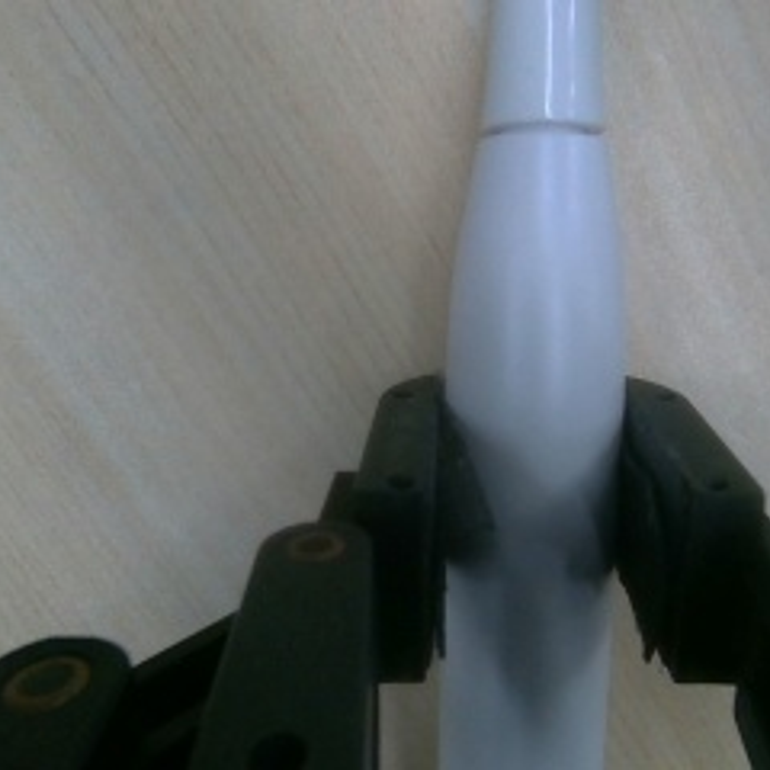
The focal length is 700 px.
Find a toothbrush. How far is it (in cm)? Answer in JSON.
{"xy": [534, 367], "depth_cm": 8.1}
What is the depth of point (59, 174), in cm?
10.4
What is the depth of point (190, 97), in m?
0.102
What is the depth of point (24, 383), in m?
0.111
